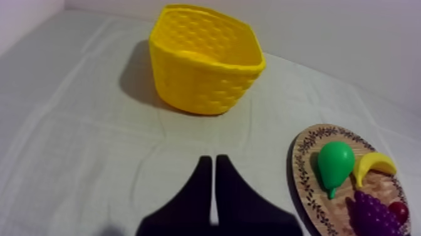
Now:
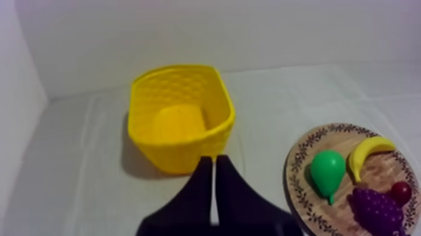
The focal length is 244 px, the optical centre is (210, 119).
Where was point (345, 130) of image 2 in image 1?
[353, 139]
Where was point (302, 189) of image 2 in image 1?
[305, 172]
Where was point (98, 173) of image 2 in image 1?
[89, 81]
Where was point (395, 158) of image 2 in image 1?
[393, 183]
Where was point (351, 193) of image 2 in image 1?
[350, 196]
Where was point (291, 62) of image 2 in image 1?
[313, 65]
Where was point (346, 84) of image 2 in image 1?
[359, 105]
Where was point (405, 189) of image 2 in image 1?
[403, 210]
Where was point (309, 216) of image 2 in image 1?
[309, 201]
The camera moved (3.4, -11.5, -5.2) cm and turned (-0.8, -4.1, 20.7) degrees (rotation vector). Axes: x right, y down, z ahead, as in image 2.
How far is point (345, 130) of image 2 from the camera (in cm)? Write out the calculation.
Match in image 1: (353, 139)
Lens distortion: too large to triangulate
Estimated depth ≈ 52.3 cm
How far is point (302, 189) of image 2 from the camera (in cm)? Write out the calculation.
Match in image 1: (305, 172)
Lens distortion: too large to triangulate
Estimated depth ≈ 42.1 cm
